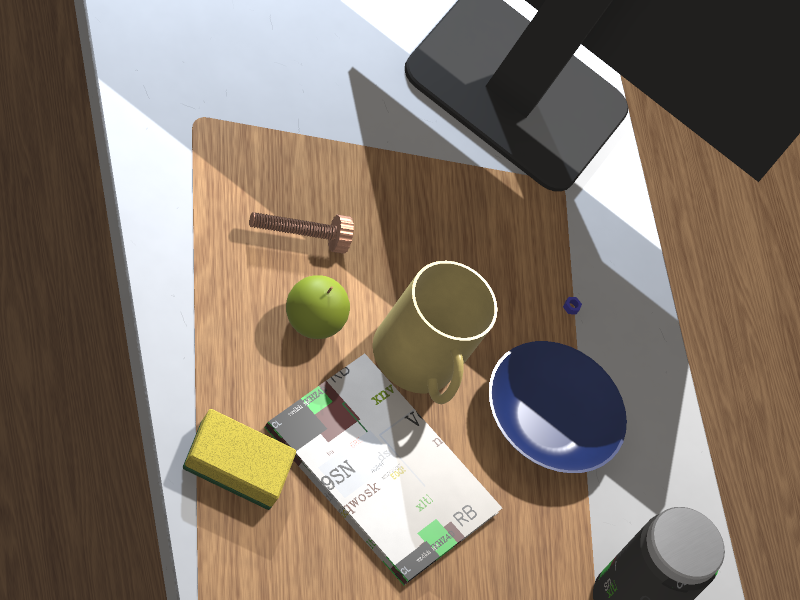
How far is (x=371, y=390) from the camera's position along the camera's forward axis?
11.830 feet

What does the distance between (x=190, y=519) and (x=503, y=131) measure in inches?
24.40

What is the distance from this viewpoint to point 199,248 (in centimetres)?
363.0

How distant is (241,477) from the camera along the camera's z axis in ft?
11.41

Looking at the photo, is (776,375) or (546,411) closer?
(546,411)

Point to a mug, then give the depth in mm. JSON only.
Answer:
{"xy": [435, 329], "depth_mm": 3549}

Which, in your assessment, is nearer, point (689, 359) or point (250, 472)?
point (250, 472)

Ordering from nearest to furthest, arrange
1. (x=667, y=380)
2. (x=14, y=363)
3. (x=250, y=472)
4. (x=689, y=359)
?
(x=250, y=472) < (x=667, y=380) < (x=14, y=363) < (x=689, y=359)

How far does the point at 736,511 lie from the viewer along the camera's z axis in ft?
14.96

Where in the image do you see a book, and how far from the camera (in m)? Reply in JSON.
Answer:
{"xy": [383, 468], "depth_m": 3.564}

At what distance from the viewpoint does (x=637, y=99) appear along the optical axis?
15.898 feet

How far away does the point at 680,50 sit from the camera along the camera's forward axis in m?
3.71

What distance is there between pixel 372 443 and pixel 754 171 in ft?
1.71

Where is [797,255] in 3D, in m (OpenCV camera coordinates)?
(0.527, -0.059, 4.811)

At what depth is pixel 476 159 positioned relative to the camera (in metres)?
3.82

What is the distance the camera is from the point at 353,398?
3593mm

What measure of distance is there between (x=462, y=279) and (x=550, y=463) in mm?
206

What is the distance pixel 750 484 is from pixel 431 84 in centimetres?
97.5

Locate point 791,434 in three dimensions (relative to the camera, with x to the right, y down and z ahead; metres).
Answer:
(0.502, 0.172, 4.654)
